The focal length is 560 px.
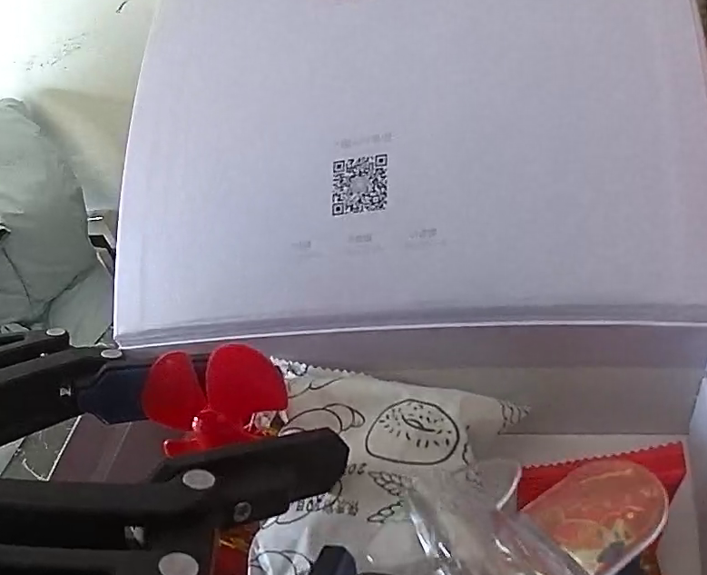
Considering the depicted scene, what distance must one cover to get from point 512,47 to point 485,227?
0.204 feet

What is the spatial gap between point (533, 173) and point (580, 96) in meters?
0.030

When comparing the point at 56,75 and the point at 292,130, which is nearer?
the point at 292,130

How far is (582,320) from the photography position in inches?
5.86

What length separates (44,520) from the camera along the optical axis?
87mm

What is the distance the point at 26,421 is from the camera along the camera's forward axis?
5.48 inches

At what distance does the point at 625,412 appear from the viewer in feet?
0.540

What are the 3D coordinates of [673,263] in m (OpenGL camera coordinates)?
(0.088, 0.010, -0.139)

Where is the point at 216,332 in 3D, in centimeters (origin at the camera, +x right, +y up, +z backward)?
(-5.0, -1.5, -19.7)

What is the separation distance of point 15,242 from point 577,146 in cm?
73.7

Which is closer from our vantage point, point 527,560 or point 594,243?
point 527,560

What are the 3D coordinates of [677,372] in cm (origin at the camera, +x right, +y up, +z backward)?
(9.8, -2.3, -14.7)

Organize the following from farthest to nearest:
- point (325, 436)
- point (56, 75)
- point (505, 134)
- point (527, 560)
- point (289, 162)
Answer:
point (56, 75) > point (289, 162) > point (505, 134) > point (325, 436) > point (527, 560)

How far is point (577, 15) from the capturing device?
0.517ft

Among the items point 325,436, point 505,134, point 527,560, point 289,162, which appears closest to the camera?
point 527,560

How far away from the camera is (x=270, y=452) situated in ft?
0.418

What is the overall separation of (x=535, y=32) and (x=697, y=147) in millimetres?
63

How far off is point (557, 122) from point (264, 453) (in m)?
0.124

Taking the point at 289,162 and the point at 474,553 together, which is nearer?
the point at 474,553

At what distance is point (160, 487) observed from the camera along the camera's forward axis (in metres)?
0.103

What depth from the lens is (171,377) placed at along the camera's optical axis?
159 mm

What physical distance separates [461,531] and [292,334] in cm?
9.6

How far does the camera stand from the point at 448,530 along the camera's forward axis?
0.349 ft
